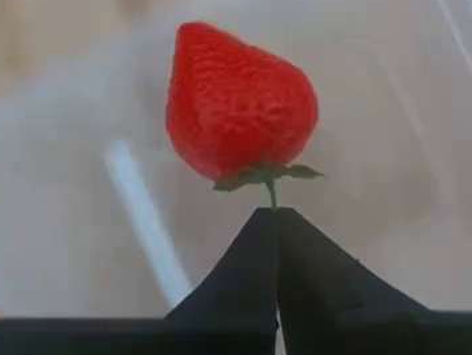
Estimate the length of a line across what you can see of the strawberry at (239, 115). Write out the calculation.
Physical size: about 3.9 cm
Opposite edges: (168, 93), (309, 137)
Size in pixels = sqrt((309 - 168)^2 + (137 - 93)^2) = 148 px
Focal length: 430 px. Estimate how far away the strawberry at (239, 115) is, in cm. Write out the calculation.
Depth = focal length * physical size / size in pixels = 430 * 3.9 / 148 = 11.3 cm
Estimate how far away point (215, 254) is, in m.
0.177
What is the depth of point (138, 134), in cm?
17.9
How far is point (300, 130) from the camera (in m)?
0.111
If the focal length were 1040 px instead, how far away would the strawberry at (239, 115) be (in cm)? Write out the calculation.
Depth = focal length * physical size / size in pixels = 1040 * 3.9 / 148 = 27.4 cm
